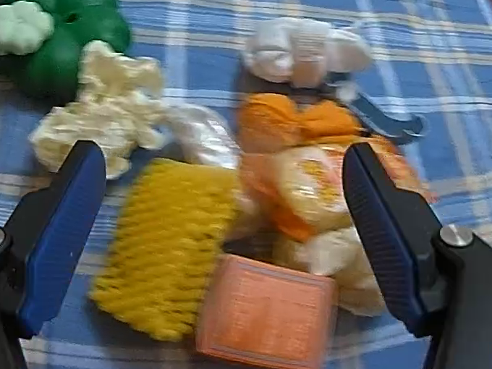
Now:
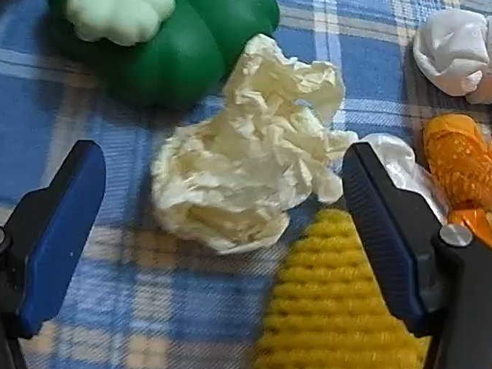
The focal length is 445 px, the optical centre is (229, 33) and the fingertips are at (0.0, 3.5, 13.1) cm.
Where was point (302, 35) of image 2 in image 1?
[155, 48]
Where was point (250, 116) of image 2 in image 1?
[91, 91]
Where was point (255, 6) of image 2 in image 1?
[113, 29]
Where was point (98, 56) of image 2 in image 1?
[10, 67]
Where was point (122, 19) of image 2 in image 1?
[17, 38]
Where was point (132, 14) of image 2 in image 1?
[23, 34]
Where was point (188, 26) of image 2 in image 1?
[63, 42]
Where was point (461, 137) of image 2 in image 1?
[260, 106]
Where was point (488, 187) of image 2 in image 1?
[278, 138]
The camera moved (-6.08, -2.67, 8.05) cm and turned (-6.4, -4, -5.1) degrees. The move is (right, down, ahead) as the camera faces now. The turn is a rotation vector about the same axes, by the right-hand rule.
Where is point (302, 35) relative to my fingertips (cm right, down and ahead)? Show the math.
Match in image 1: (155, 48)
Lens distortion: small
With the camera's turn undone = (155, 48) rotated by (6.4, 4, 5.1) degrees = (188, -7)
Disparity in x = 188 - 302 = -114 px
Pixels from centre = 188 - 229 = -41 px
Depth = (focal length · move right - pixels from centre · move ahead) / disparity = (445 · (-6.08) - (-41) · 8.05) / (-114) = (-2705.6 - (-330.05)) / (-114) = -2375.55 / (-114) = 20.8 cm
Right of the camera = (x - centre x) · depth / focal length = (302 - 229) · 20.8 / 445 = 3.4 cm
Down from the camera = (y - centre y) · depth / focal length = (35 - 33) · 20.8 / 445 = 0.1 cm
Offset = (right, down, depth) - fingertips = (3.4, 0.1, 20.8) - (0.0, 3.5, 13.1) = (3.4, -3.4, 7.7) cm
Would closing now pinch that exact spot? no
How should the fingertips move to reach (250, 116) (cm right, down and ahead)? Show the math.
Match in image 1: (91, 91)
Lens distortion: small
With the camera's turn undone = (91, 91) rotated by (6.4, 4, 5.1) degrees = (123, 30)
Disparity in x = 123 - 250 = -127 px
Pixels from centre = 123 - 229 = -106 px
Depth = (focal length · move right - pixels from centre · move ahead) / disparity = (445 · (-6.08) - (-106) · 8.05) / (-127) = (-2705.6 - (-853.3)) / (-127) = -1852.3 / (-127) = 14.6 cm
Right of the camera = (x - centre x) · depth / focal length = (250 - 229) · 14.6 / 445 = 0.7 cm
Down from the camera = (y - centre y) · depth / focal length = (116 - 33) · 14.6 / 445 = 2.7 cm
Offset = (right, down, depth) - fingertips = (0.7, 2.7, 14.6) - (0.0, 3.5, 13.1) = (0.7, -0.8, 1.5) cm
Would closing now pinch that exact spot? no
